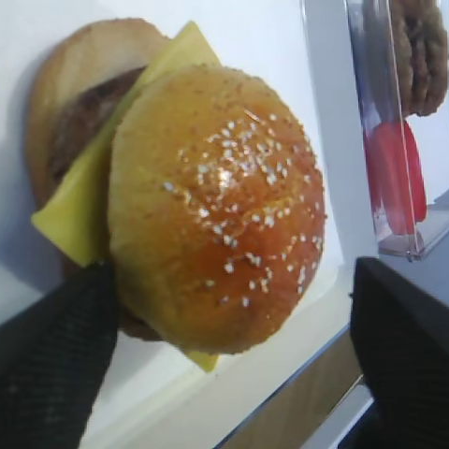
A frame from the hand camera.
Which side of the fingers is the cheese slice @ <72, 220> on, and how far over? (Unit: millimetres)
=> left by 42 mm
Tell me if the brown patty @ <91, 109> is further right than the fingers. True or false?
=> false
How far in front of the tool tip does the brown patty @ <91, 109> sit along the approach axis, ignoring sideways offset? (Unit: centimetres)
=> 3.0 cm
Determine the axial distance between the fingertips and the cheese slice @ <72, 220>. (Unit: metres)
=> 0.007 m
